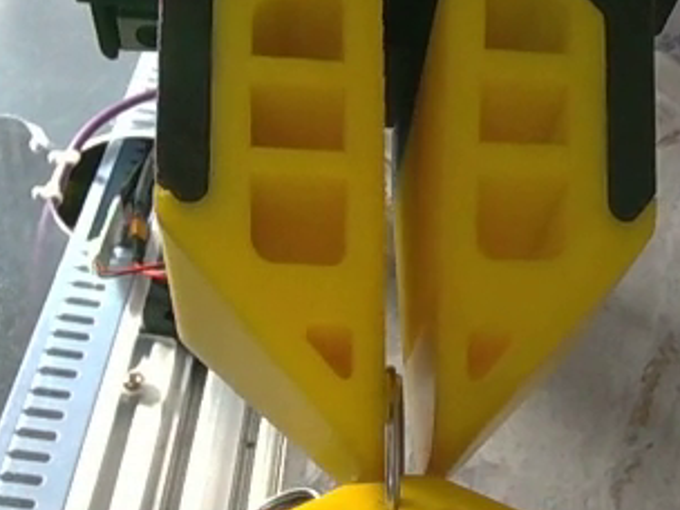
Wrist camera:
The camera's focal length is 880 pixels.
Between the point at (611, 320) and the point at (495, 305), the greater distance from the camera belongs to the point at (611, 320).
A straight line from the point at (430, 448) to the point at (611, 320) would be 17 in long.
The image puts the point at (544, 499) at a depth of 17 in.
